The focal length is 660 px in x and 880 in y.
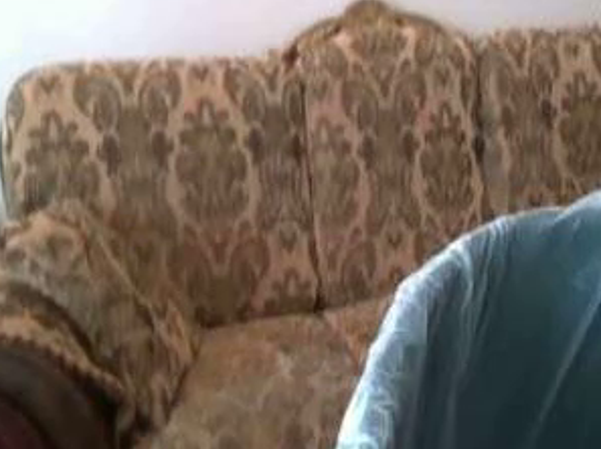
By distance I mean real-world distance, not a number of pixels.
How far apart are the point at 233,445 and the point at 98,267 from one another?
1.210ft

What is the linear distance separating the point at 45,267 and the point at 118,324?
0.152m

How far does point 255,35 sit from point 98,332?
1.014 meters

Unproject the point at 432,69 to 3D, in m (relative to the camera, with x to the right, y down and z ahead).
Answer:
(0.375, -0.333, 1.896)

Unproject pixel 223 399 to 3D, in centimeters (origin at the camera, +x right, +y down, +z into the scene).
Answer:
(-15.5, 26.2, 130.7)

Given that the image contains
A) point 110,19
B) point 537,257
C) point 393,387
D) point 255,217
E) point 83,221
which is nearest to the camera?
point 393,387

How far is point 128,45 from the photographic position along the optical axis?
1936mm

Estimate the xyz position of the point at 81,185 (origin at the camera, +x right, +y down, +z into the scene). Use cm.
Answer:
(-53.7, -7.2, 163.2)

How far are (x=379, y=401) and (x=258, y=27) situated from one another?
189.6 centimetres

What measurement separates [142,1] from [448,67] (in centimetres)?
89.3

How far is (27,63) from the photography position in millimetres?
1878

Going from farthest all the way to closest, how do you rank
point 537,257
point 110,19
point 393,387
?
point 110,19 → point 537,257 → point 393,387

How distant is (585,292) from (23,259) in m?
1.149

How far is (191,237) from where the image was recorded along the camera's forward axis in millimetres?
1693

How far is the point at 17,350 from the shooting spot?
1.086 meters

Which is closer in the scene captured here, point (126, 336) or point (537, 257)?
point (537, 257)

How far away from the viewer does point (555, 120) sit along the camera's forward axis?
1940 millimetres

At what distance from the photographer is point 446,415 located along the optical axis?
250 millimetres

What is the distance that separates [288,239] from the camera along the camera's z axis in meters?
1.765

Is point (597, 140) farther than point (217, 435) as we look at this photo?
Yes

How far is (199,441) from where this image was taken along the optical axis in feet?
3.918

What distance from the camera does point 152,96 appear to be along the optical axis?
5.554 ft

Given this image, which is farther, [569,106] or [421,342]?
[569,106]
